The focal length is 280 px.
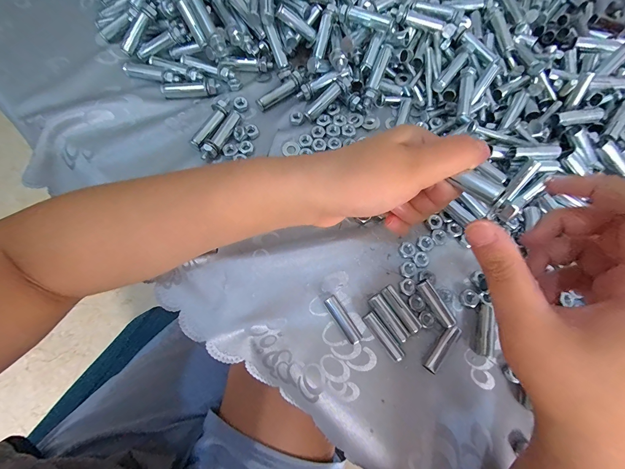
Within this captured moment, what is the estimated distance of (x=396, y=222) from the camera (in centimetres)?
19.7

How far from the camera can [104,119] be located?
0.263 metres

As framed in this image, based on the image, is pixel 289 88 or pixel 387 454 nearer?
pixel 387 454

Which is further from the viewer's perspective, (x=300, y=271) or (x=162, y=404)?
(x=162, y=404)

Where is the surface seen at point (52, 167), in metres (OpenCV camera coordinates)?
(-0.235, -0.061, 0.257)

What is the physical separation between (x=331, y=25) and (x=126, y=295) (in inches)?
38.67

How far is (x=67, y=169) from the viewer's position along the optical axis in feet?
0.854

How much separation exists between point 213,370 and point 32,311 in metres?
0.217

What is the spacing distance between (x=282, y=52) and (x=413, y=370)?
30.7cm

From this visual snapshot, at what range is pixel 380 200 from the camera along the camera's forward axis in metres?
0.155

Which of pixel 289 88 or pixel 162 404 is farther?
pixel 162 404

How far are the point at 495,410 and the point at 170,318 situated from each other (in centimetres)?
48.7

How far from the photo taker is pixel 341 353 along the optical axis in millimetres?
219

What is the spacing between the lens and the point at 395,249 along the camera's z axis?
243 millimetres

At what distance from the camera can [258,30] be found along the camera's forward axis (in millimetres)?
269

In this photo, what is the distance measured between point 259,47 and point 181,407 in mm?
408

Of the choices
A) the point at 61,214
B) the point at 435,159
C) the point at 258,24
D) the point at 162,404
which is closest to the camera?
the point at 435,159

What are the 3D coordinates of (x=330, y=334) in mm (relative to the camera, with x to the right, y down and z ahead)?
(14, 78, 222)

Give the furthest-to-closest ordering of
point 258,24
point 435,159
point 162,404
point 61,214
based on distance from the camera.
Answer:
point 162,404 → point 258,24 → point 61,214 → point 435,159

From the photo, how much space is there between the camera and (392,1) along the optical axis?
0.263 metres

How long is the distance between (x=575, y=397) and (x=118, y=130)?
369 mm

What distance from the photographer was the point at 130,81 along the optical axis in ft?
0.918

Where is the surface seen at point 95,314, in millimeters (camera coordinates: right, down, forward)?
(-698, 259, 918)
